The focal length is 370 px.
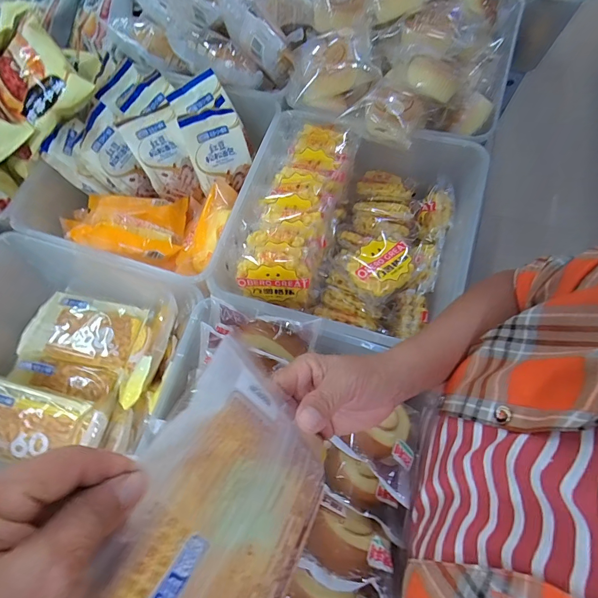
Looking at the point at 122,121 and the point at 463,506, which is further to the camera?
the point at 122,121

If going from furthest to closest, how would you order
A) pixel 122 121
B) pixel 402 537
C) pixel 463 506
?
pixel 122 121, pixel 402 537, pixel 463 506

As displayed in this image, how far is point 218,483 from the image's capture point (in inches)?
7.46

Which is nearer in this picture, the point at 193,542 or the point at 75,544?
the point at 75,544

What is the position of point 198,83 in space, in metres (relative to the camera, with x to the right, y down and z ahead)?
(-0.129, -0.277, 0.471)

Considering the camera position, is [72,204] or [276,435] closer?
[276,435]

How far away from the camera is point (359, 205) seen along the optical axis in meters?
0.51

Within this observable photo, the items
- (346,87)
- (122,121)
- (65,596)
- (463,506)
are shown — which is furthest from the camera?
(122,121)

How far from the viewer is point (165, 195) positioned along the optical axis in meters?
0.54

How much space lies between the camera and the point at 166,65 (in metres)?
0.50

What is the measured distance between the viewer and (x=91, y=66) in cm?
48.5

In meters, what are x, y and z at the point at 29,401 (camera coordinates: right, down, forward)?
(-0.332, 0.126, 0.452)

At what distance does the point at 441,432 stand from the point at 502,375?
7.3 centimetres

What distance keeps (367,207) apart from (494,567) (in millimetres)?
406

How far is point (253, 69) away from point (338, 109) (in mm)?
128

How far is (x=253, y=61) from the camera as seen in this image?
18.46 inches

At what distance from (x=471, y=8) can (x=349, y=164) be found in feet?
0.61

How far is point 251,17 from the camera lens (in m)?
0.42

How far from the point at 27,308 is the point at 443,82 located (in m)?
0.60

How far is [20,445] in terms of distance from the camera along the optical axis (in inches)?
17.54

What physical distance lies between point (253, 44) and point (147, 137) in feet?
0.58

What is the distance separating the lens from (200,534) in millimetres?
176

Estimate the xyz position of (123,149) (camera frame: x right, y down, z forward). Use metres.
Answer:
(-0.241, -0.206, 0.504)
